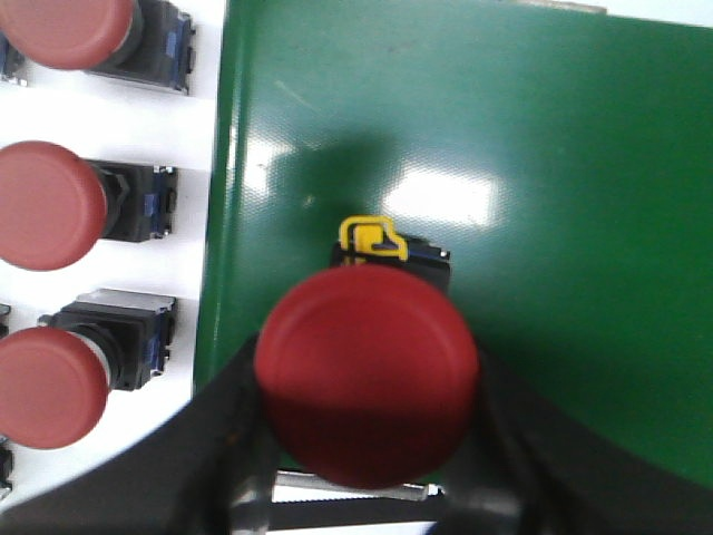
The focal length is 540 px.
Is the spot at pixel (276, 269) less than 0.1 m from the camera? No.
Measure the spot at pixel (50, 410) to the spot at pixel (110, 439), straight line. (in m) 0.091 m.
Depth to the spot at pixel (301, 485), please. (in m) 0.174 m.
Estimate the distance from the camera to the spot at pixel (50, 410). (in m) 0.164 m.
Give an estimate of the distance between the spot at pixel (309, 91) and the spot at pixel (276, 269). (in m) 0.054 m.
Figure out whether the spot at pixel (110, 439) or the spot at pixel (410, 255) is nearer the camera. The spot at pixel (410, 255).
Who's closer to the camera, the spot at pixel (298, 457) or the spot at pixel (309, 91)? The spot at pixel (298, 457).
